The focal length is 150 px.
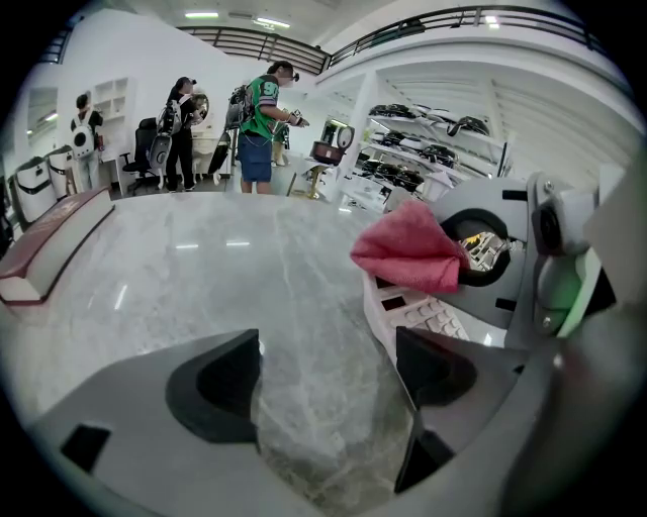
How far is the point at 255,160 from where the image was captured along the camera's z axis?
116.2 cm

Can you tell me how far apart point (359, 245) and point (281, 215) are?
0.628 ft

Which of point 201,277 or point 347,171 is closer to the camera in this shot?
point 201,277

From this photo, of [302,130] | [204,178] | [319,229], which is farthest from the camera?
[302,130]

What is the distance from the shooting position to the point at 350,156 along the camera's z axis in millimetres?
2153

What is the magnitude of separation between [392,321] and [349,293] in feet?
0.191

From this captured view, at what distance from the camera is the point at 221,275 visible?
13.1 cm

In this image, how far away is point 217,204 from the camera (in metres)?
0.232

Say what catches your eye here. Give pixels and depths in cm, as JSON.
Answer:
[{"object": "calculator", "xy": [426, 317], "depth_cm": 12.7}]

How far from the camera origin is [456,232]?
3.81 inches

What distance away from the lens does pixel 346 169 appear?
2.253 meters

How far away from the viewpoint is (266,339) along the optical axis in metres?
0.101

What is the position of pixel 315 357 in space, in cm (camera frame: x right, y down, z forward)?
(-0.8, 7.6, 10.1)

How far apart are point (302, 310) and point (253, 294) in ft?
0.155

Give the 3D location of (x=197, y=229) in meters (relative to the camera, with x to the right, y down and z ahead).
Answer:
(-0.174, -0.037, 0.168)

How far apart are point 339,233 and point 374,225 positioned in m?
0.161

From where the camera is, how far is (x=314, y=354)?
0.103 metres

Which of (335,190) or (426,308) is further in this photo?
(335,190)
